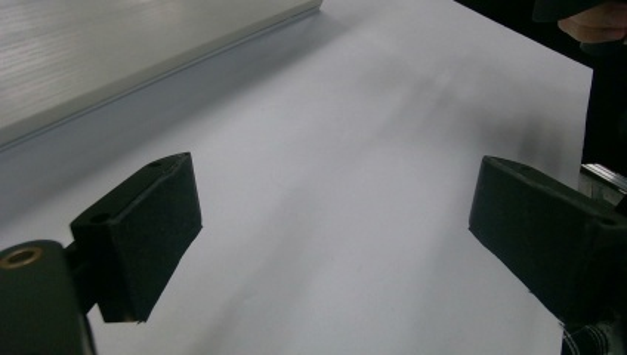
Query: Where along the depth axis is the point at (76, 24), counting from the camera?
Result: The camera is 22.2 cm from the point at (76, 24).
Query: How much distance separates the camera from the point at (136, 95)?
Result: Roughly 21.3 cm from the viewpoint.
Query: Calculate the distance from the point at (277, 49) to the point at (76, 24).
Result: It's about 14.8 cm.
Query: Quick check: how far is the point at (136, 95) from the point at (469, 330)?
Result: It comes to 24.6 cm.
Query: Quick one: depth of the point at (525, 141)?
Result: It's about 28.6 cm away.
Query: What distance separates the point at (525, 141) from the point at (127, 135)?
Result: Around 31.8 cm, point to point.
Query: From this vantage point, how far off is the point at (127, 135)?
Result: Its depth is about 19.2 cm.
